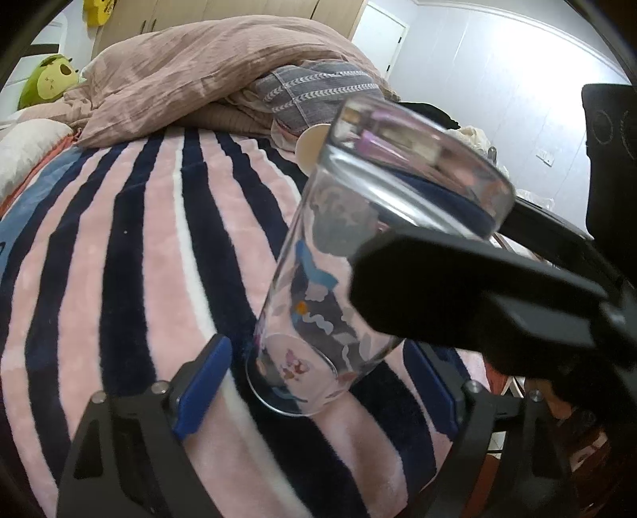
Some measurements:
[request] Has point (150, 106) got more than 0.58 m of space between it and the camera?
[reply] No.
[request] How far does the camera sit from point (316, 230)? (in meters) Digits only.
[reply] 0.063
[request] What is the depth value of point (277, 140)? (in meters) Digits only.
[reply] 0.430
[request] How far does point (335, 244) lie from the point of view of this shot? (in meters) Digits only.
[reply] 0.061
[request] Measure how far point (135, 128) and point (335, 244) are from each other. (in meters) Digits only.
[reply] 0.480
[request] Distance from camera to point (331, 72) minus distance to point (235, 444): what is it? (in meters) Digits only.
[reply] 0.278
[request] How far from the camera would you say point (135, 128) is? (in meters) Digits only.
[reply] 0.294
